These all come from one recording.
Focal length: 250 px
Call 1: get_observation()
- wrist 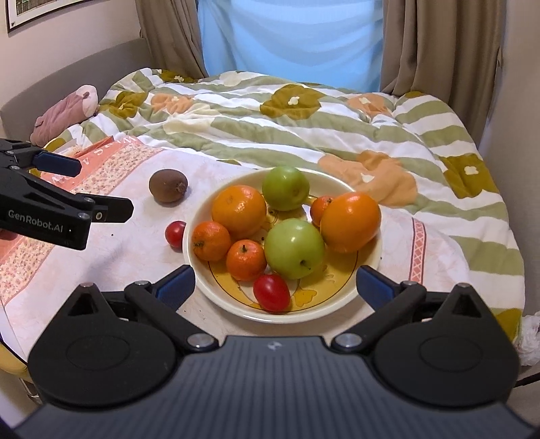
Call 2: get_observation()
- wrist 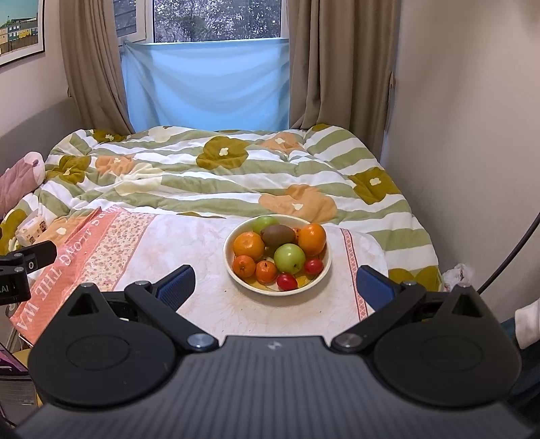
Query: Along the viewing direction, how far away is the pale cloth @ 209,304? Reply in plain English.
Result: Roughly 39.9 centimetres from the viewpoint.
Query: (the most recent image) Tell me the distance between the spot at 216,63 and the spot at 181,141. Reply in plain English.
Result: The distance is about 60.2 centimetres.
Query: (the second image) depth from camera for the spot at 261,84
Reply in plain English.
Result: Approximately 149.8 centimetres.
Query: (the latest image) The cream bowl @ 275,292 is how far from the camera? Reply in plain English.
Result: That's 38.5 centimetres.
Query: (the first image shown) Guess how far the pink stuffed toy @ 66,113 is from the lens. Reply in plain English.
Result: Roughly 81.8 centimetres.
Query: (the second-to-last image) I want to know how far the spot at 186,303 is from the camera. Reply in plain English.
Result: It's 22.7 centimetres away.
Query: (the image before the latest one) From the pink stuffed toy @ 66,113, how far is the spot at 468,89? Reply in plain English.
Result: About 195.4 centimetres, straight-line.
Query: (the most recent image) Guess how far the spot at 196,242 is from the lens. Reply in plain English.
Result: It's about 51.3 centimetres away.
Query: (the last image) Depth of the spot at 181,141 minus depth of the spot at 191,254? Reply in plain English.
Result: by 77.7 centimetres
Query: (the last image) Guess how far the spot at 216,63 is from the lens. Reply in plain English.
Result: Looks like 140.1 centimetres.
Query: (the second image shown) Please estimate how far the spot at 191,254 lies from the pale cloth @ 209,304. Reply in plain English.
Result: Just about 12.6 centimetres.
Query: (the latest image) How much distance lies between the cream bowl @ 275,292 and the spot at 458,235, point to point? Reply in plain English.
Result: That's roughly 85.5 centimetres.
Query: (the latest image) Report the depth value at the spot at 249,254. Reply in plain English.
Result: Somewhere near 44.5 centimetres.
